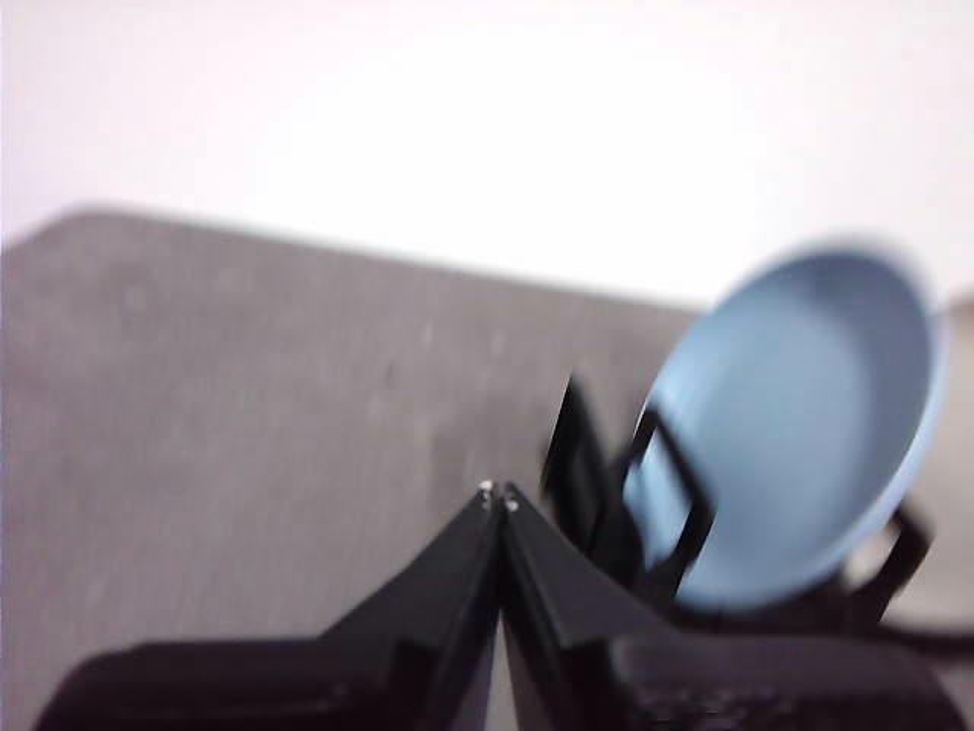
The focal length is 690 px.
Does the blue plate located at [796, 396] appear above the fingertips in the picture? Yep.
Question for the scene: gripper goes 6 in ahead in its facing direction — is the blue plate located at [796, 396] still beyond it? Yep.
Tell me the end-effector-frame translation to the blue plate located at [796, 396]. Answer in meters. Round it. It's 0.17 m right, 0.08 m down and 0.25 m forward.
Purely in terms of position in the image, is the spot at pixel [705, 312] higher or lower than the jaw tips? In the image, the spot at pixel [705, 312] appears higher than the jaw tips.
